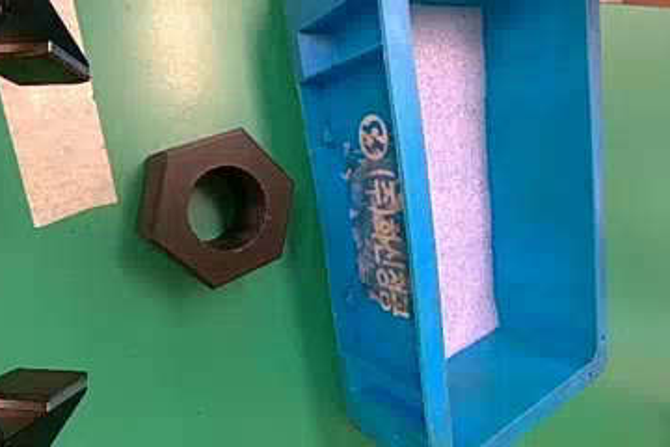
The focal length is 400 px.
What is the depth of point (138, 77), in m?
0.26
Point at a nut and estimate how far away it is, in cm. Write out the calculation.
Pixel: (227, 155)
Opposite edges: (140, 234), (293, 187)
Apparent span = sqrt((293 - 140)**2 + (234 - 187)**2) = 160 px
Physical span ~ 9.9 cm
Depth = focal length * physical span / apparent span = 400 * 9.9 / 160 = 24.8 cm
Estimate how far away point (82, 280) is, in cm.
25.3
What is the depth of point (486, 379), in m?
0.36
